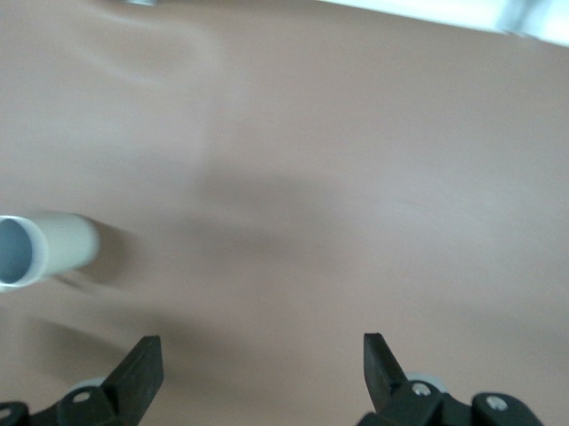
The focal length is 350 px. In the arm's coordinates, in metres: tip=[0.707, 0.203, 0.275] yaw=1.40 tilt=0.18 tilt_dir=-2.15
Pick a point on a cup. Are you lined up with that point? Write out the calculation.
Cup: pixel (42, 244)
Where the gripper would land: (311, 251)
Offset right in the picture: about -0.299 m
Offset up in the picture: about 0.020 m
Picture right, in the arm's axes = (cos(yaw), sin(yaw)) = (cos(1.40), sin(1.40)) = (0.170, 0.985)
Picture up, in the arm's axes = (-sin(yaw), cos(yaw)) = (-0.985, 0.170)
Move = offset right * picture right + offset up * picture up = -0.299 * (0.170, 0.985) + 0.020 * (-0.985, 0.170) = (-0.071, -0.291) m
Target = tip + move = (0.707, 0.203) + (-0.071, -0.291) = (0.636, -0.088) m
Distance to move = sqrt((-0.071)^2 + (-0.291)^2) = 0.300 m
Lined up (within 0.02 m)? 0.300 >= 0.02, so no
